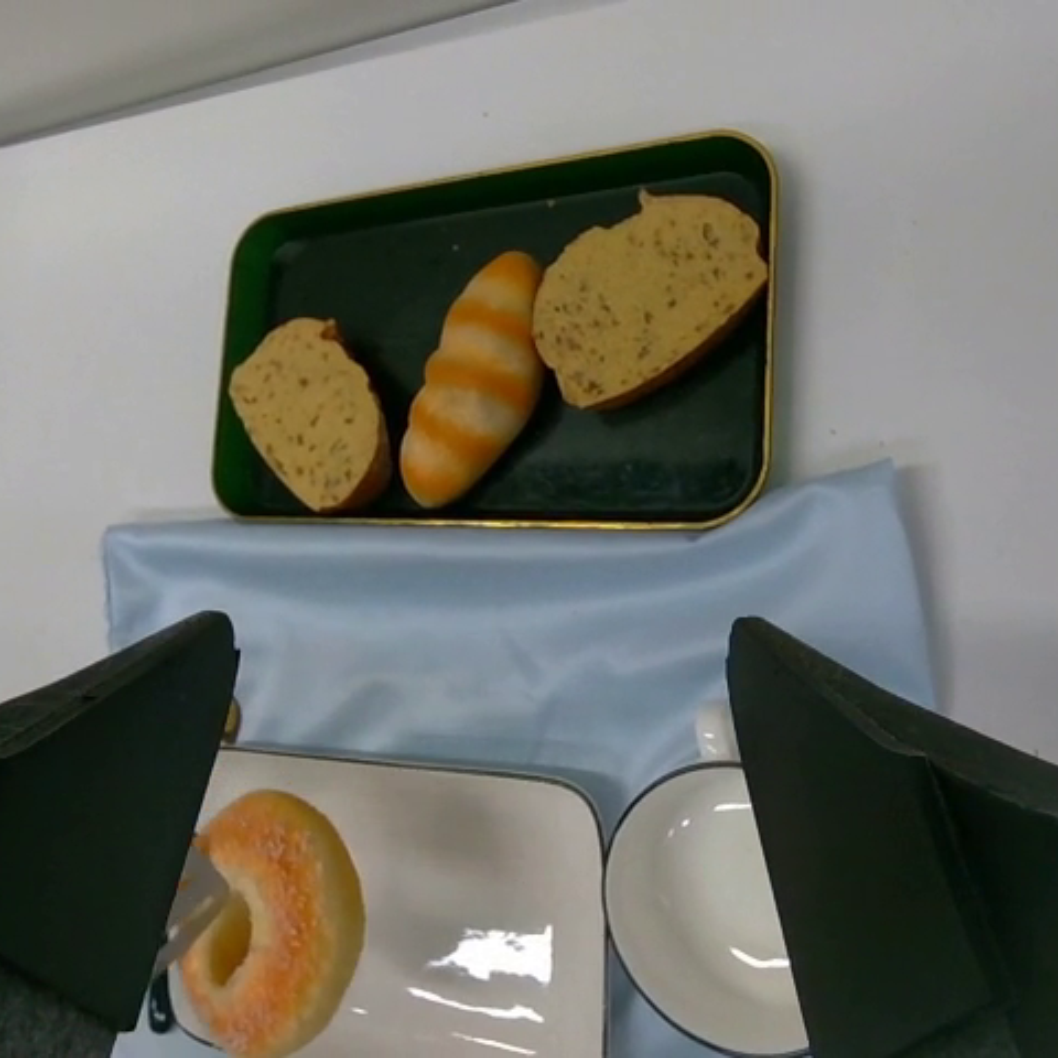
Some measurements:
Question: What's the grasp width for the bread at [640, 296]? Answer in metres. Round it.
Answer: roughly 0.11 m

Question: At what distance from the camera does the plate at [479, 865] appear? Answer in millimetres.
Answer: Maybe 408 mm.

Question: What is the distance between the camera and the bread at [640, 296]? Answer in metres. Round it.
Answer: Roughly 0.39 m from the viewpoint.

